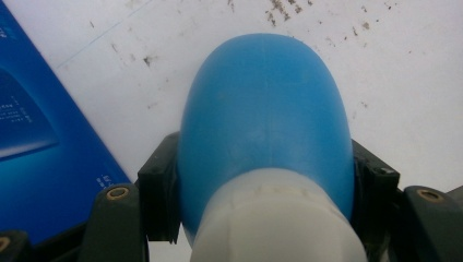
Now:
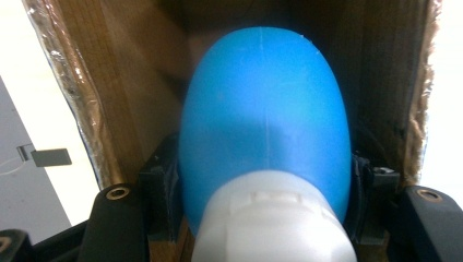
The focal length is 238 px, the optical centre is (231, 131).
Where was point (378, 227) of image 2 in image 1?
on the gripper
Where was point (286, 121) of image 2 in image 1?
moved
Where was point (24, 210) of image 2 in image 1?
out of view
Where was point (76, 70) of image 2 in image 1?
out of view
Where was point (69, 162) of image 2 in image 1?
out of view
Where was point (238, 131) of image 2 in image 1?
moved
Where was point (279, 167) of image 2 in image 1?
moved
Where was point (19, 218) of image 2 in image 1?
out of view
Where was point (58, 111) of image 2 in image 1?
out of view
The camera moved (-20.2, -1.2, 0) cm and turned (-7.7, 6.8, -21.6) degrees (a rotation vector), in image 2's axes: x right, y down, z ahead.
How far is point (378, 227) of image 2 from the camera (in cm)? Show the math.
Match in image 1: it moves with the camera, so can't triangulate
Estimated depth ~ 7.7 cm
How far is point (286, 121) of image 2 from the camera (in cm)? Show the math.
Match in image 1: it moved, so can't triangulate
Estimated depth ~ 7.2 cm
